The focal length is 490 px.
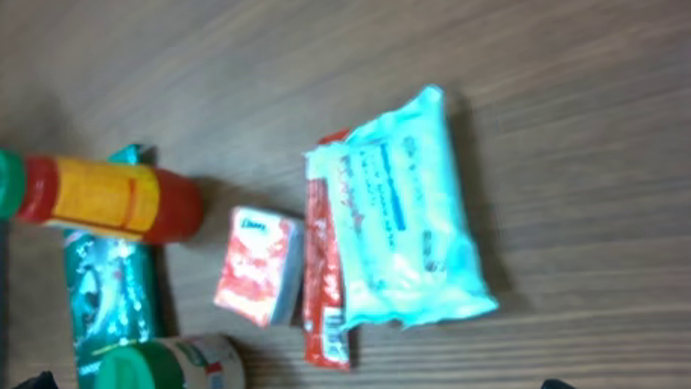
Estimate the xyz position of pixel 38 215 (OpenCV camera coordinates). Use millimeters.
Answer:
(-191, 12, 288)

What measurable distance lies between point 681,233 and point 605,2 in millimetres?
119

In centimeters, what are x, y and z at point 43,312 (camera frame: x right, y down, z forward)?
(-33.0, 12.8, 50.0)

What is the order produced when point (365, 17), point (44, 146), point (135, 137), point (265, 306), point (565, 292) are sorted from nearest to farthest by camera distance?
point (565, 292) < point (265, 306) < point (365, 17) < point (135, 137) < point (44, 146)

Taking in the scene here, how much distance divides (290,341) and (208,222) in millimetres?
121

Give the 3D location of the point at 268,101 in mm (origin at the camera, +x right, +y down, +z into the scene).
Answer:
(-59, -70, 371)

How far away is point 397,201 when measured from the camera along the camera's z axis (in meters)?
0.27

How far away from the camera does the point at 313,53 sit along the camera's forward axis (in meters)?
0.35

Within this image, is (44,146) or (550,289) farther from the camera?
(44,146)

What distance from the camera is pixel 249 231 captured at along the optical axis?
1.071 ft

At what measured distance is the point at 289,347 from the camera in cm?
32.8

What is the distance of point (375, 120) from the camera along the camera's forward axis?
11.54 inches

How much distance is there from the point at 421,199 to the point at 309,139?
111 mm

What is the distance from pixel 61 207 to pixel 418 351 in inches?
9.27

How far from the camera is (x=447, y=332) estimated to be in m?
0.28

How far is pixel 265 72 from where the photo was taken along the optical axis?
1.240ft

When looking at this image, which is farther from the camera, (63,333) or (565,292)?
(63,333)

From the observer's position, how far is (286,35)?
1.221 ft

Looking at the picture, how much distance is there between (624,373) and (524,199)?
93 millimetres

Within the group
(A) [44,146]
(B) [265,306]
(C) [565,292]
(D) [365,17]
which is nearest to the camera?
(C) [565,292]

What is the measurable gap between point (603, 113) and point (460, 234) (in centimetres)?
9.0

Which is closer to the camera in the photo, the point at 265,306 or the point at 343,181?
the point at 343,181

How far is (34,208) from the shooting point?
0.926ft
